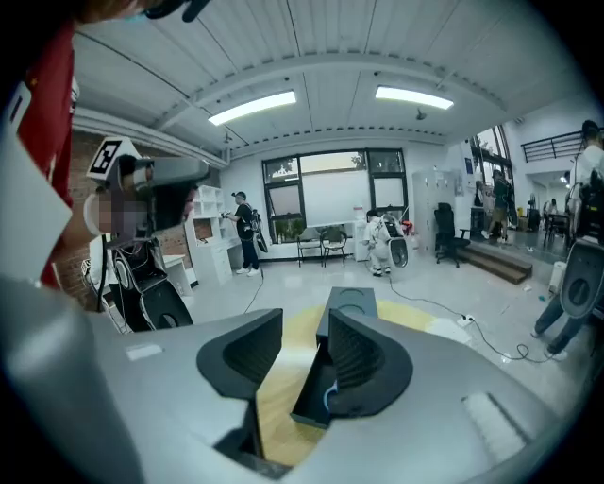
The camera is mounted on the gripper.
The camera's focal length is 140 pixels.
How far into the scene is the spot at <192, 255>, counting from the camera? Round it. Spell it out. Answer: Seven feet
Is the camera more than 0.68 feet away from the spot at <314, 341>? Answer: Yes
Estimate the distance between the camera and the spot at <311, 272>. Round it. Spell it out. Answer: Eight feet
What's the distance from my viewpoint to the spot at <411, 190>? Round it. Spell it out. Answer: Nine feet
